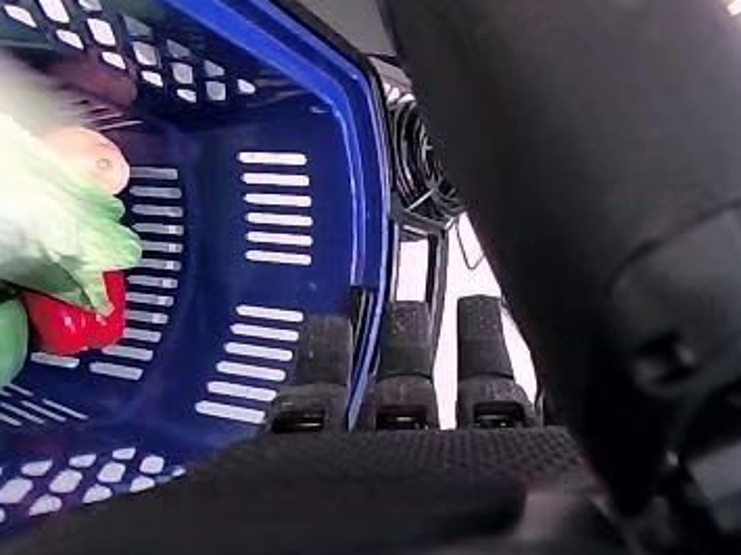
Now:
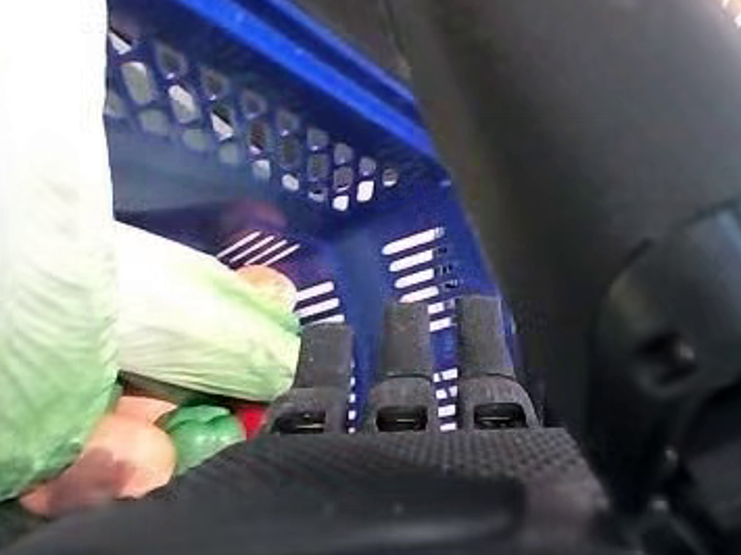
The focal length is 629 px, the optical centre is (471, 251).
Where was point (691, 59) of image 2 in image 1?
on the gripper
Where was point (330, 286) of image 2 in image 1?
[172, 174]
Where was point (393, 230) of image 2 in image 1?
[253, 141]
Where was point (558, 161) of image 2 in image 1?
on the gripper
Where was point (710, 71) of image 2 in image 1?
on the gripper
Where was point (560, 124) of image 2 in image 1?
on the gripper
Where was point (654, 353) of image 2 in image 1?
on the gripper
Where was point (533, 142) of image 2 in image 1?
on the gripper
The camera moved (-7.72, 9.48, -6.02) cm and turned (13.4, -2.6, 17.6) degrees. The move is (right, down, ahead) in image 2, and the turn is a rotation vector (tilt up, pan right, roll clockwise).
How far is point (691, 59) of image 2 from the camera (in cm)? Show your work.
Match in image 1: it moves with the camera, so can't triangulate
Depth ≈ 6.2 cm
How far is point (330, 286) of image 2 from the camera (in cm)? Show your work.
Match in image 1: (172, 174)
Lens distortion: small
Corrected for the turn = (172, 174) rotated by (-13.4, 2.6, -17.6) degrees = (215, 409)
Parallax in y = 409 - 286 = 123 px
Pixels from centre = 409 - 251 = 158 px
Depth = (focal length * move down - pixels from centre * move ahead) / parallax = (629 * 9.48 - 158 * (-6.02)) / 123 = (5962.92 - (-951.16)) / 123 = 6914.08 / 123 = 56.2 cm
